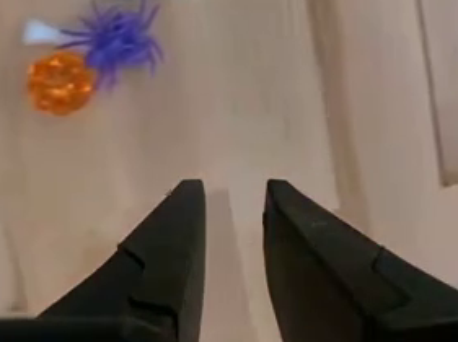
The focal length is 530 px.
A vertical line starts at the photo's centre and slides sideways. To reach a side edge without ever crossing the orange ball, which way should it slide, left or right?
Right
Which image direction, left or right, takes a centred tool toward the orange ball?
Left
